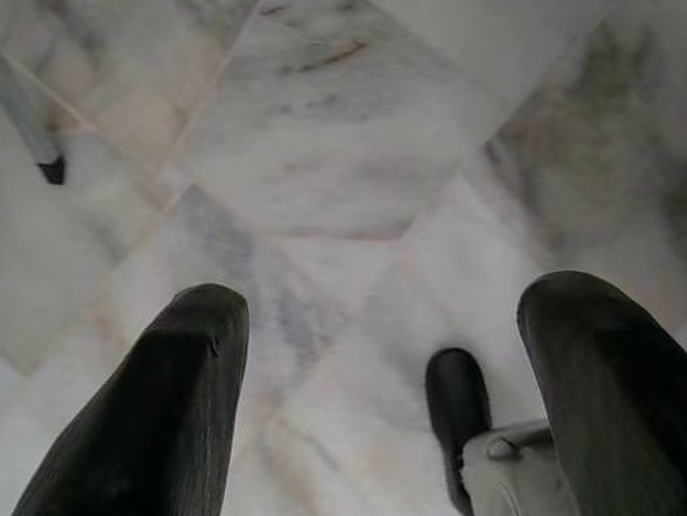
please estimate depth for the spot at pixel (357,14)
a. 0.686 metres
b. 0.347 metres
a

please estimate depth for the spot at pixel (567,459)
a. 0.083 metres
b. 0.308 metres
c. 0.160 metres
a

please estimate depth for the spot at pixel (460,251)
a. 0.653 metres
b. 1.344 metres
a

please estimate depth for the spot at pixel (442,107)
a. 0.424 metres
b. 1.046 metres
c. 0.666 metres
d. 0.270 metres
c

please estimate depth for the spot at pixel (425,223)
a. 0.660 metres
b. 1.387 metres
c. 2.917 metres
a

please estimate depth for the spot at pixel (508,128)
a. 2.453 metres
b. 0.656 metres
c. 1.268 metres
b

